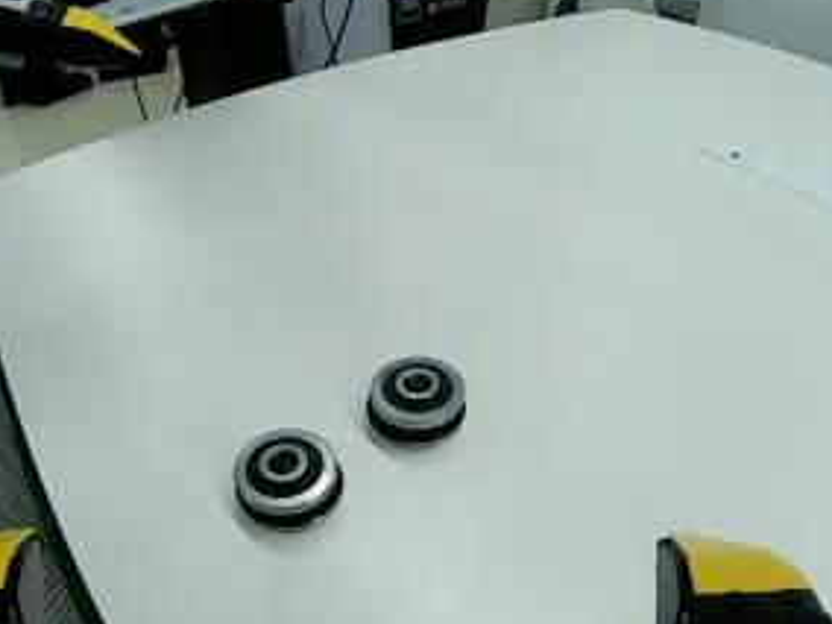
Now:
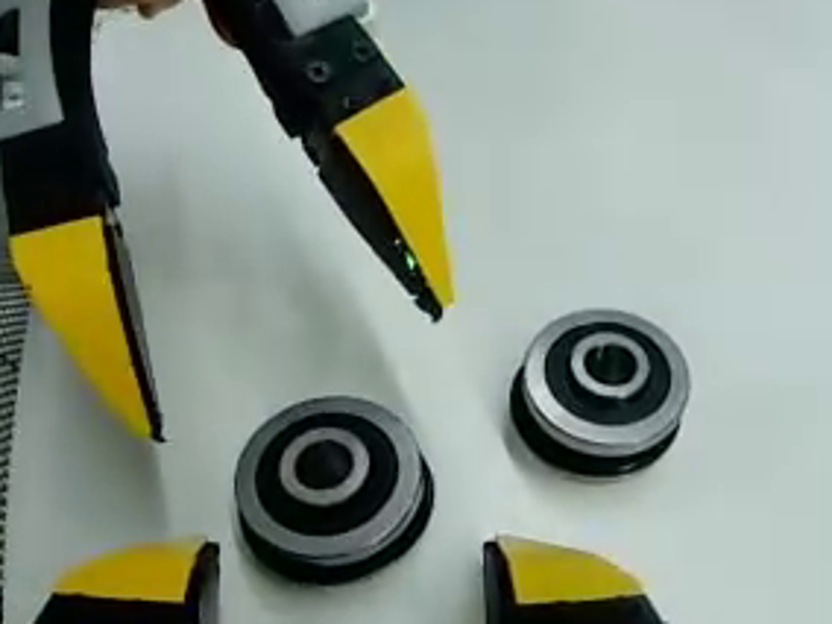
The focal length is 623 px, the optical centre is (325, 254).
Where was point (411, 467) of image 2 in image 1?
[328, 457]
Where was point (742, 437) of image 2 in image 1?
[505, 408]
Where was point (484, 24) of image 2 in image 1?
[286, 173]
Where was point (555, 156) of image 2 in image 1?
[357, 270]
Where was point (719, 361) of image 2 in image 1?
[483, 373]
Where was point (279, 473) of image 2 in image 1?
[257, 474]
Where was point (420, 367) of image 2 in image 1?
[308, 411]
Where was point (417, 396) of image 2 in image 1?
[311, 427]
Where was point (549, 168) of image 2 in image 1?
[354, 279]
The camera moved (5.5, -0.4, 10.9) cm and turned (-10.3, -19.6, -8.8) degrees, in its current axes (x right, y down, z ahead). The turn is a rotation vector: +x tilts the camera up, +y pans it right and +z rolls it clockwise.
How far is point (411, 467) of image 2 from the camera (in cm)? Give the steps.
In image 1: (328, 457)
Lens distortion: too large to triangulate
Estimated depth: about 12.6 cm
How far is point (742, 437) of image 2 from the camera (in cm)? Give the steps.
In image 1: (505, 408)
Lens distortion: too large to triangulate
Estimated depth: about 12.6 cm
